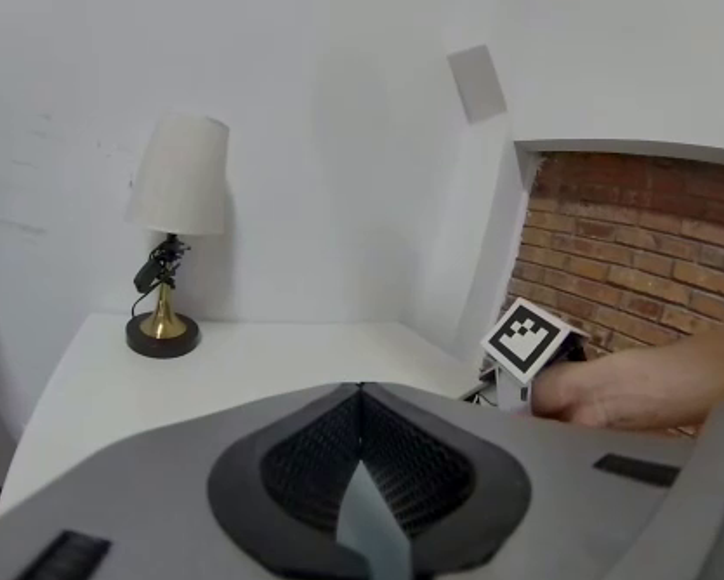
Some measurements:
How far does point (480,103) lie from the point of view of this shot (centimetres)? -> 69.4 centimetres
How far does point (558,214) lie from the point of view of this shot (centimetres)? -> 73.4 centimetres
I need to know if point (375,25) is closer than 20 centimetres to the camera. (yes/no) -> No
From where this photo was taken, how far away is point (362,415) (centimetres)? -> 10.5 centimetres
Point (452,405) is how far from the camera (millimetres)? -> 90 millimetres
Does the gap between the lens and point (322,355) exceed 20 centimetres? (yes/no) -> Yes
